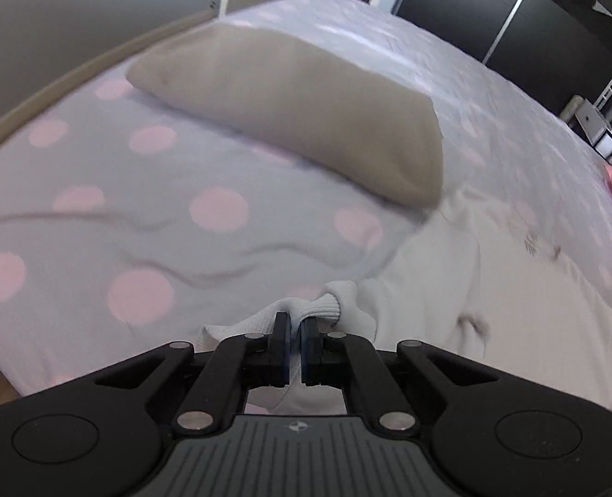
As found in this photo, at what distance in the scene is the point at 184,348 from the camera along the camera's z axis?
9.1 centimetres

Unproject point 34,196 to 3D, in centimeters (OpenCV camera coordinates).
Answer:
(-36.5, -6.6, 34.9)

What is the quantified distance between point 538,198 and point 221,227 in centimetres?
74.5

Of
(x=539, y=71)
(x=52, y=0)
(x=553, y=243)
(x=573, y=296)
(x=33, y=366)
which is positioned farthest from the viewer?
(x=539, y=71)

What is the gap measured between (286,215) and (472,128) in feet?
2.03

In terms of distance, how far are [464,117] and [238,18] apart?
67.7 centimetres

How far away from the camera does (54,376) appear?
26.3cm

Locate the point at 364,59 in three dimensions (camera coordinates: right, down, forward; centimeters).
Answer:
(15.7, -50.1, 80.5)

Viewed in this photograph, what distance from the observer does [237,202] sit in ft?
1.41

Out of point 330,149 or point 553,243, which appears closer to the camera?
point 330,149

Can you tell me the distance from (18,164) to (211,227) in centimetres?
32.9

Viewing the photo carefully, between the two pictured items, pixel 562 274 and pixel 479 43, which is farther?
pixel 479 43

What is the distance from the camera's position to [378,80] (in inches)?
21.87

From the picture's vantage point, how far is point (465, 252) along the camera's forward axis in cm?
49.5

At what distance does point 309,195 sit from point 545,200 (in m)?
0.65

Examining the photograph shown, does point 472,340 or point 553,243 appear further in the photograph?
point 553,243

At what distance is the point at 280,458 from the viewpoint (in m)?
0.05

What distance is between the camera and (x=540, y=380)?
0.41m

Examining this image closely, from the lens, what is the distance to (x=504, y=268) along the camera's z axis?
20.21 inches

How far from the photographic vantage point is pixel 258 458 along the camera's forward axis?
0.05 m

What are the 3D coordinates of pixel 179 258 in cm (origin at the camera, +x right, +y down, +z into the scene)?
(-14.2, 1.2, 36.8)

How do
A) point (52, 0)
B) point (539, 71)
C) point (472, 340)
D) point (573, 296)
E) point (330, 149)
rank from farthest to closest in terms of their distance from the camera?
point (539, 71) → point (52, 0) → point (573, 296) → point (330, 149) → point (472, 340)

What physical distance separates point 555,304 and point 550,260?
0.358 ft
